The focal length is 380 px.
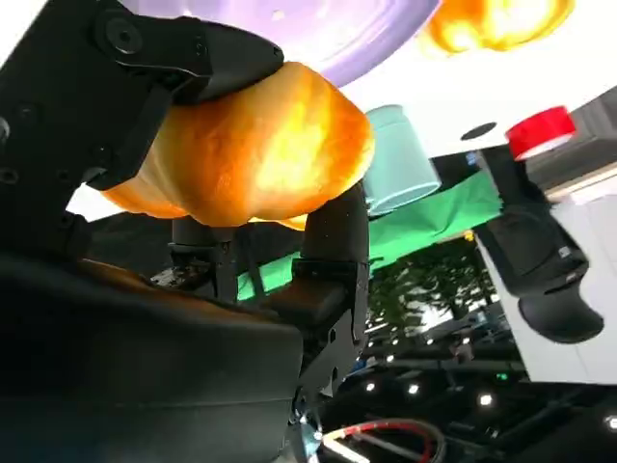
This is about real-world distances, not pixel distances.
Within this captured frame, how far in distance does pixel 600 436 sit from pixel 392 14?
3.22 m

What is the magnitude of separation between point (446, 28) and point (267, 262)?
0.60 m

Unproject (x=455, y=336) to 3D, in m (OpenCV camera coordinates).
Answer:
(1.651, 1.134, 4.239)

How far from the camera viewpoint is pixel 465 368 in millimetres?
4207

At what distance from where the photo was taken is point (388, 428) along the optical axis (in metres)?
3.77

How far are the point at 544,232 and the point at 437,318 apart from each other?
3060mm

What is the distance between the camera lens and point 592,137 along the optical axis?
1413 millimetres

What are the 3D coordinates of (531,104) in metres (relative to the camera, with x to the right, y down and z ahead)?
(0.307, -0.181, 0.515)

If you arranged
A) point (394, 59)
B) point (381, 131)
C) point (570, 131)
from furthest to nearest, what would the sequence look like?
point (570, 131)
point (381, 131)
point (394, 59)

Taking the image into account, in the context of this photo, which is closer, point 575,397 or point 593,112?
point 593,112

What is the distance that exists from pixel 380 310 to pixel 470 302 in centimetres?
94.1

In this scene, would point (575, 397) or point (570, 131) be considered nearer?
point (570, 131)

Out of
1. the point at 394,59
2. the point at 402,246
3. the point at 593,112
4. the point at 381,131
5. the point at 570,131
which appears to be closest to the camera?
the point at 394,59

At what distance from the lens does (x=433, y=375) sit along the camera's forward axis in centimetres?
441.8

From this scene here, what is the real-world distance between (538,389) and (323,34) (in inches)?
157.46

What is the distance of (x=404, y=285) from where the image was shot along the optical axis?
13.345ft

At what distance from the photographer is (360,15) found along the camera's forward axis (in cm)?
23.9

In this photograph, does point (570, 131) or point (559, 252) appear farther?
point (559, 252)

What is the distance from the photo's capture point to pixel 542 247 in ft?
3.62

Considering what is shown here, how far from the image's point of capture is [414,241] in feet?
3.20

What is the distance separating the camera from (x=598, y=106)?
4.540ft

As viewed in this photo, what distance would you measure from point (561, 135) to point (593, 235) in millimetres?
1335

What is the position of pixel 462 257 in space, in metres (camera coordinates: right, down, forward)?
(1.546, 0.217, 3.804)
